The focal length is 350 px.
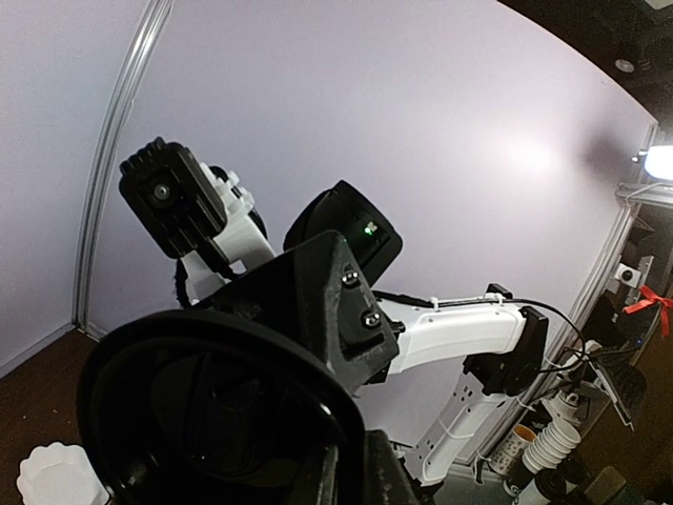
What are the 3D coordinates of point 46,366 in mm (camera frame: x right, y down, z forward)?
(-572, 198, 490)

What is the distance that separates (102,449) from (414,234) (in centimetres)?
58.8

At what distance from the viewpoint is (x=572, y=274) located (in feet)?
2.07

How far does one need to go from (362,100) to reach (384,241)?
413 millimetres

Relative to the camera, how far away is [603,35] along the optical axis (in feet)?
5.11

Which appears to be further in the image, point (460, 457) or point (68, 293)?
point (460, 457)

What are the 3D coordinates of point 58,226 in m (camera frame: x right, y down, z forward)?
(-0.560, -0.070, 0.531)

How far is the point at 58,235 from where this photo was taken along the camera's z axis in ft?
1.76

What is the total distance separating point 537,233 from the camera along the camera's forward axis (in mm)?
613

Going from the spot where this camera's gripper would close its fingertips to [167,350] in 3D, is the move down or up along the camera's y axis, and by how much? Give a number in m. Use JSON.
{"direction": "up", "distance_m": 0.028}

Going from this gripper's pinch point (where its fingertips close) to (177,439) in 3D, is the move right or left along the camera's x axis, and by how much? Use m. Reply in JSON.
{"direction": "left", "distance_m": 0.054}

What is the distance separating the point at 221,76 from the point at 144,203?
1.765ft

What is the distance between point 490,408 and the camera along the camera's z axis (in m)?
0.42

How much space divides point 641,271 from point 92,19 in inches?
44.43

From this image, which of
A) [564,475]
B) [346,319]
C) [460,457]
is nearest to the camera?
[346,319]

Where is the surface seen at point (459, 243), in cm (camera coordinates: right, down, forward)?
(20.7, -3.5, 62.4)

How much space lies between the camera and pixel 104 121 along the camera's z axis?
555 millimetres

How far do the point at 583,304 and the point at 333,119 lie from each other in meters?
0.62

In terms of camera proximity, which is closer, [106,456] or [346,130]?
[106,456]

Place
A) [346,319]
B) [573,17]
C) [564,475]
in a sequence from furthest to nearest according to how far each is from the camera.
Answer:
[573,17] → [564,475] → [346,319]

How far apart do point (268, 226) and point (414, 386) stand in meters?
0.44

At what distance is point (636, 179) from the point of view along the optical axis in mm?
552

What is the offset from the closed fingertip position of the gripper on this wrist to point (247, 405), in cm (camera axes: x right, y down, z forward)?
(-3.0, -1.2, 0.1)

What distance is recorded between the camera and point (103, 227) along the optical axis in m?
0.64

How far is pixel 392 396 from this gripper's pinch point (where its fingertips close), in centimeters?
67.0

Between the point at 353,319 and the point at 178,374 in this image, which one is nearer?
the point at 178,374

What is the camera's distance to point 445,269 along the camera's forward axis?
0.64 m
